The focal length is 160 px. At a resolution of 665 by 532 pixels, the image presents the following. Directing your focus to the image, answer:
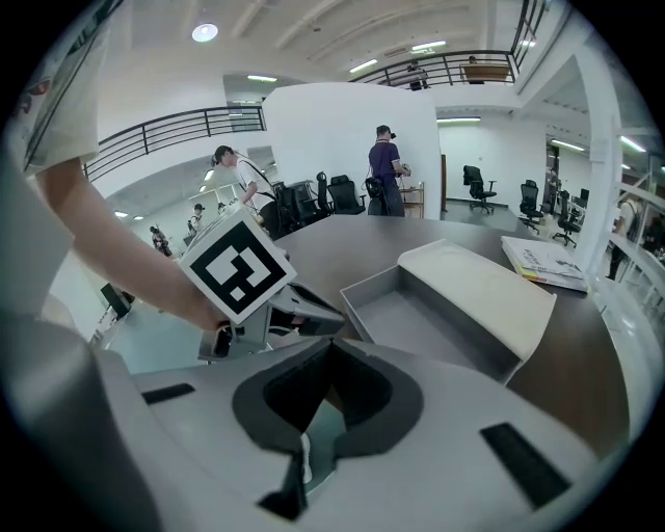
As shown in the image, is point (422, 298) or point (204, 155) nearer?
point (422, 298)

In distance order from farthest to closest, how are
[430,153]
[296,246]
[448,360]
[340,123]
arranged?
[340,123] > [430,153] > [296,246] > [448,360]

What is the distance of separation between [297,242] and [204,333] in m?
0.584

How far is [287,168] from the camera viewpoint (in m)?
3.396

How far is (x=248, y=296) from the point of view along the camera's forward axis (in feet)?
0.357

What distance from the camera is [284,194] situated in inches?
113.17

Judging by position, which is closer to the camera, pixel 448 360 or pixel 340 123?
pixel 448 360

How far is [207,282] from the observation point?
0.311ft

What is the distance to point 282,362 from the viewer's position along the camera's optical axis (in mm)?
70

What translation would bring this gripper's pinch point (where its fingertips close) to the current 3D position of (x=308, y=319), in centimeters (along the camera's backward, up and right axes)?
(-5.4, -0.8, -1.8)

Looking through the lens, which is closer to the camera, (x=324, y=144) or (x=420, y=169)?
(x=420, y=169)

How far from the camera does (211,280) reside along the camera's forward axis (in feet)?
0.314

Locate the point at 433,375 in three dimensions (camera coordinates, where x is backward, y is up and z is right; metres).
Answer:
(-0.052, -0.050, 0.045)

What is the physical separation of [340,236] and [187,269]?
2.000 ft

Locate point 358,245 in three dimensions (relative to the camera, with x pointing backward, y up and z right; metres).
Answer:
(-0.552, 0.060, 0.098)

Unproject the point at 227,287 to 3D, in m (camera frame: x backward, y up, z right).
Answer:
(-0.101, -0.018, -0.077)

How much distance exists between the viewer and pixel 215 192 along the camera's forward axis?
3505 mm

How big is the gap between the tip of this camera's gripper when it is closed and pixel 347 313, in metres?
0.183

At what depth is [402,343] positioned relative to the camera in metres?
0.208

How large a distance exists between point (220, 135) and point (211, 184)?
1.336 metres

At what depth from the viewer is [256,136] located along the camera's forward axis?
3101 millimetres

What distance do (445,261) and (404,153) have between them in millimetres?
2612

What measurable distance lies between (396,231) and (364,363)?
2.049 ft

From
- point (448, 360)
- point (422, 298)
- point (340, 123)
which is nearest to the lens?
point (448, 360)

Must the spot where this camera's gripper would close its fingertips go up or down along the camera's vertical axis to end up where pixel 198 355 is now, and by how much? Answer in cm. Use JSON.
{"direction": "down", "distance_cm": 5.1}

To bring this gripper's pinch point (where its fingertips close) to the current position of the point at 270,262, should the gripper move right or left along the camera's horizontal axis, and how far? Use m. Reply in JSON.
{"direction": "left", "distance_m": 0.038}

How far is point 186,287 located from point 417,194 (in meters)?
2.747
